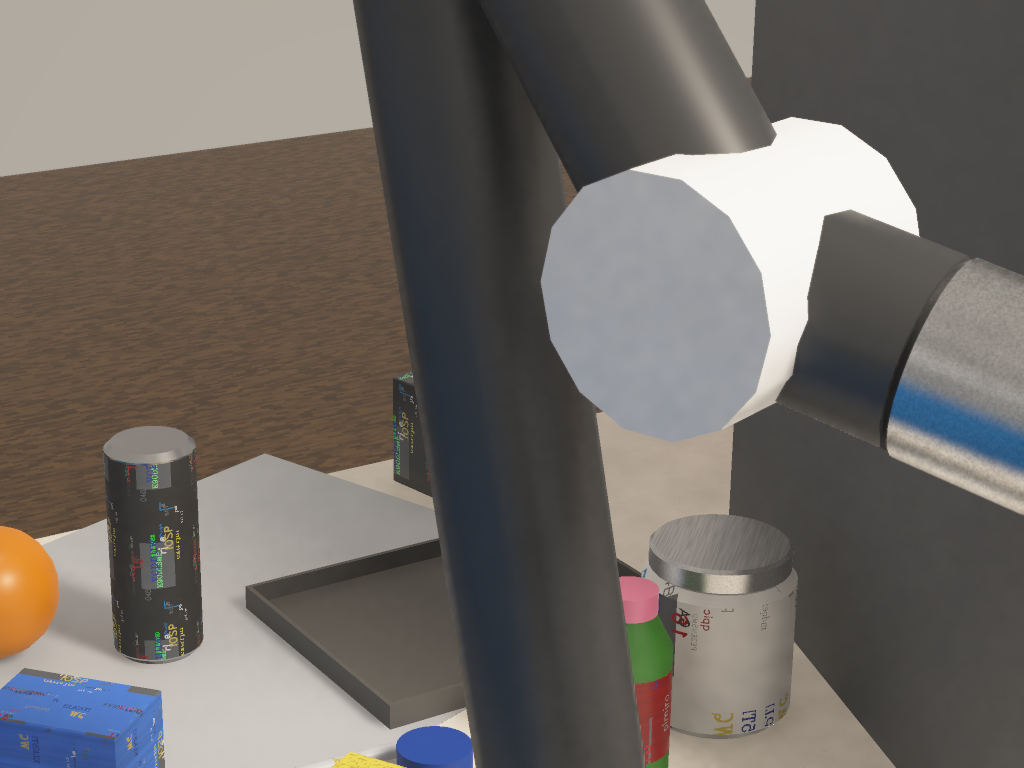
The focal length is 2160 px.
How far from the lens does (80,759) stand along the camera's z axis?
1.042 meters

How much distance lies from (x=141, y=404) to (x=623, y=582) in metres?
3.238

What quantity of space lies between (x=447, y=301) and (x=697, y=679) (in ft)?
1.507

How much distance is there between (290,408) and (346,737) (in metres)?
3.094

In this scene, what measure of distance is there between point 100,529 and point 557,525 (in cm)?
71.7

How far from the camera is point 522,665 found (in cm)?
81.8

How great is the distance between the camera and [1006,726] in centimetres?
104.1

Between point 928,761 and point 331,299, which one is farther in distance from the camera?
point 331,299

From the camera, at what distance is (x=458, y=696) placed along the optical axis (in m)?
1.228

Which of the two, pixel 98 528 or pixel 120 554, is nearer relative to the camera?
pixel 120 554

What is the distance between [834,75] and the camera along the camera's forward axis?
3.908 feet

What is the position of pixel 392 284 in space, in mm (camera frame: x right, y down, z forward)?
(-279, -233, 5041)

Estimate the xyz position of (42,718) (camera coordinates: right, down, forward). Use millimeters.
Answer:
(-228, 163, 1049)

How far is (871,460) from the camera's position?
46.43 inches

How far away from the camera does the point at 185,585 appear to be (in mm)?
1266

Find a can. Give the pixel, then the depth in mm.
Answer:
[153, 543], 1247 mm

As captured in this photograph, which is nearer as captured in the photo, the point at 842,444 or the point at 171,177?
the point at 842,444

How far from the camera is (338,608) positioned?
1.344m
